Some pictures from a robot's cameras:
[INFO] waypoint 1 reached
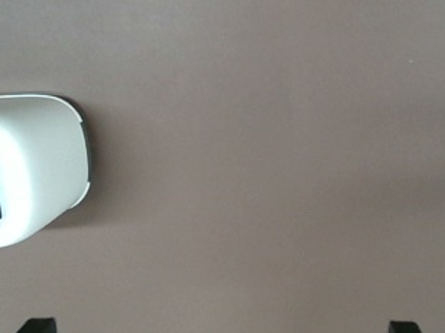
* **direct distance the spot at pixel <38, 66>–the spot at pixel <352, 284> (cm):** 44
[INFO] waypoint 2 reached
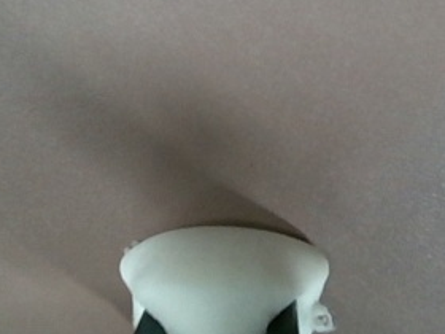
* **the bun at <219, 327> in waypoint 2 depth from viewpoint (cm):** 14
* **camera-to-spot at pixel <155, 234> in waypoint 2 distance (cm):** 17
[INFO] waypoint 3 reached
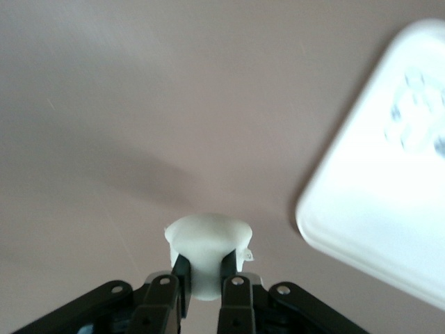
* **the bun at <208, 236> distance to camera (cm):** 14
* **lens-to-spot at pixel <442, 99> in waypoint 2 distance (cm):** 16
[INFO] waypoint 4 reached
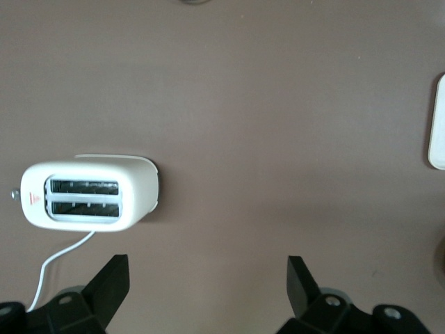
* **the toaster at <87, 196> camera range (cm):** 53
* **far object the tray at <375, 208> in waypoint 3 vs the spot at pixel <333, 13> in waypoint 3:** tray at <375, 208> in waypoint 3
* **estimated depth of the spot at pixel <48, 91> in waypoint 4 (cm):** 63
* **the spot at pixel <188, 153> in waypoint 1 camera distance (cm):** 65
